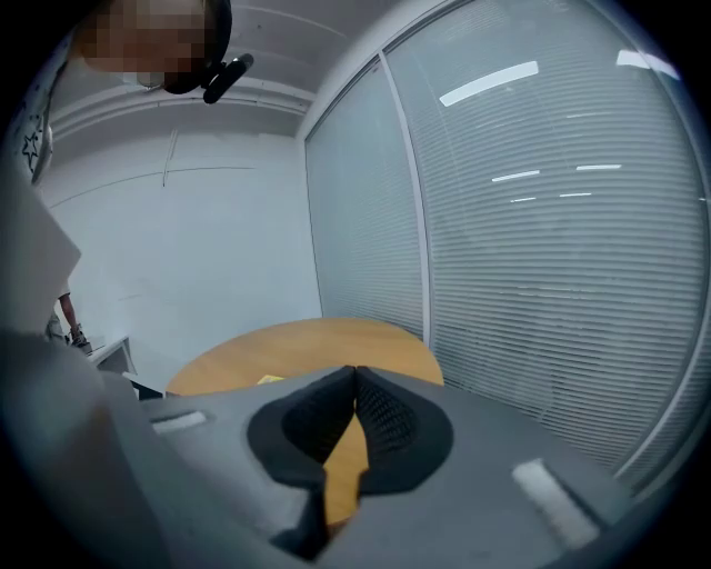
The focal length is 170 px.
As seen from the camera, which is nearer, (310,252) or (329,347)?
(329,347)

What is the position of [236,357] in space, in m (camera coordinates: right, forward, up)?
(-0.506, 0.573, -0.312)

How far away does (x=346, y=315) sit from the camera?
125.7cm

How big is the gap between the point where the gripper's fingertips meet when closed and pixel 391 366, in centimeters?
44.8

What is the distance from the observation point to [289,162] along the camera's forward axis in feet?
5.091

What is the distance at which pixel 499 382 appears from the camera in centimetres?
48.1

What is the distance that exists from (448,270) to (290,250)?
1.412 metres

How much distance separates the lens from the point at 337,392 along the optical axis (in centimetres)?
7.8

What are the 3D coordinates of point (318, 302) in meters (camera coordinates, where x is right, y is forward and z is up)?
(-0.384, 1.593, -0.201)

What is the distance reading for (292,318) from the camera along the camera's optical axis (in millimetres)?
1566

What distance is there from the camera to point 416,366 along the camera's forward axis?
0.469m

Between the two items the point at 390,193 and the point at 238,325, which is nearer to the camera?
the point at 390,193

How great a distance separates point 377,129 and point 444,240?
29.13 inches

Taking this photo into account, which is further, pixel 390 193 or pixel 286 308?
pixel 286 308

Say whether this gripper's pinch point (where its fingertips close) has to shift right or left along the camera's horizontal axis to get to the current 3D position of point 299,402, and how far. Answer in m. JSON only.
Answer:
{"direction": "left", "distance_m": 0.017}

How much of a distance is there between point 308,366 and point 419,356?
0.375 meters

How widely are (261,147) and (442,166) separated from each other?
6.214 feet

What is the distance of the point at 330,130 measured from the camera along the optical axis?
1067 mm

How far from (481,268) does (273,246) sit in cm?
159.4

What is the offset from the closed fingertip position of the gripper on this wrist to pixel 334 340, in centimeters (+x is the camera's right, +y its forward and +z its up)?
(-9.2, 59.1, -19.9)

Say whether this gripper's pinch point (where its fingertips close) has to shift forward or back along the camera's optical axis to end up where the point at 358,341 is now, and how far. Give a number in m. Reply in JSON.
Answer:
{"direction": "forward", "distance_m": 0.565}

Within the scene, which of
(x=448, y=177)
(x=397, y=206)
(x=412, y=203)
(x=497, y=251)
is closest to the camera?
(x=497, y=251)

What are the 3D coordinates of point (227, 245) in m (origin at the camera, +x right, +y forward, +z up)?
(-1.153, 1.244, 0.328)

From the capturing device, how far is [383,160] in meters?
0.763

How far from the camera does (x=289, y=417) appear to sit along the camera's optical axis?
5.1 cm

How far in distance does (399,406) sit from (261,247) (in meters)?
1.674

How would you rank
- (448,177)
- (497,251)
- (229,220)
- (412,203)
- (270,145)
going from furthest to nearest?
(270,145)
(229,220)
(412,203)
(448,177)
(497,251)
